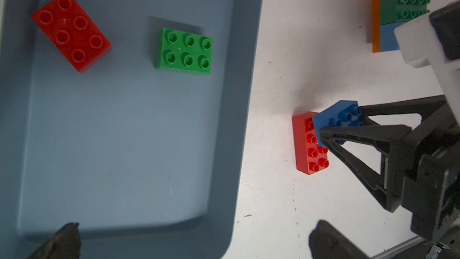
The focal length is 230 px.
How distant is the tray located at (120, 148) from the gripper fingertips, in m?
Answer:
0.137
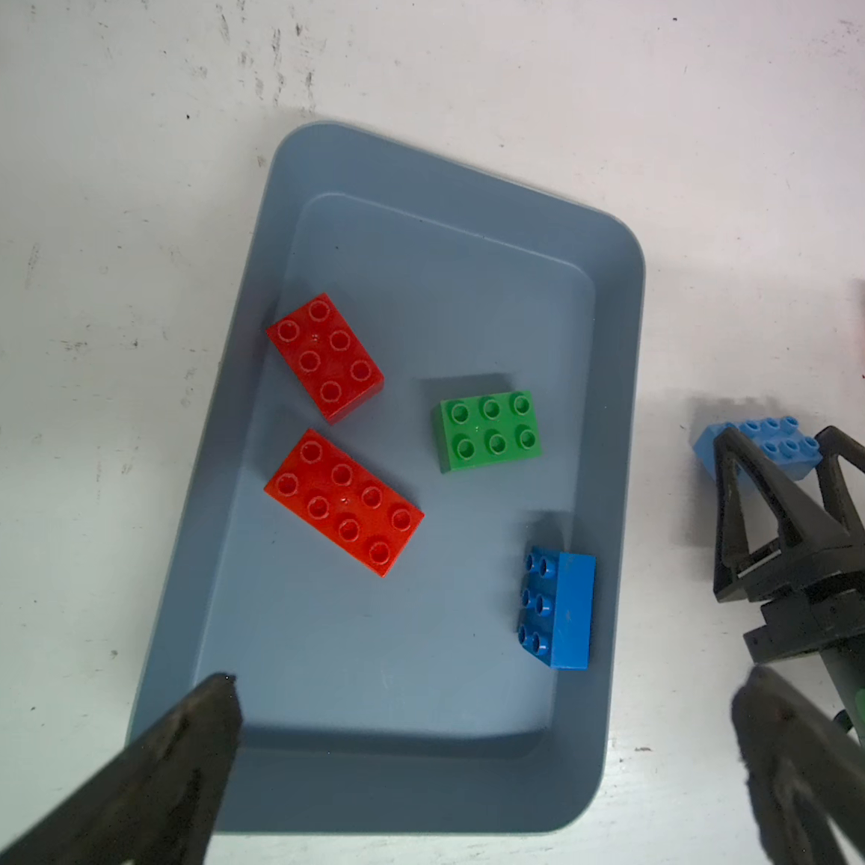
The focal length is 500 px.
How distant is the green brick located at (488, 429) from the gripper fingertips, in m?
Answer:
0.157
